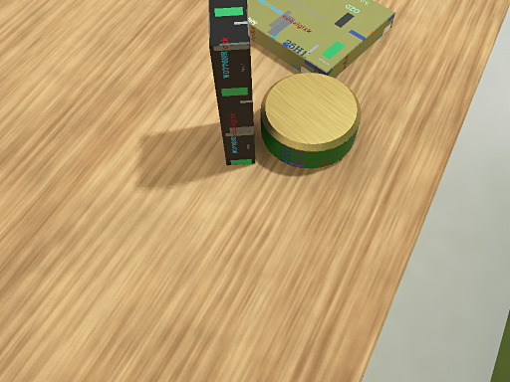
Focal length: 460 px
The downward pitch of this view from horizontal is 60°.
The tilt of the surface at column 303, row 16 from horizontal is 0°.
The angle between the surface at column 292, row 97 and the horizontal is 0°.
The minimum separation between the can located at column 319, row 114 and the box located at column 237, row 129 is 0.3 inches.
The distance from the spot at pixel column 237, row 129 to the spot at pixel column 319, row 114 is 2.9 inches.
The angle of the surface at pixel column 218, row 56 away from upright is 0°.
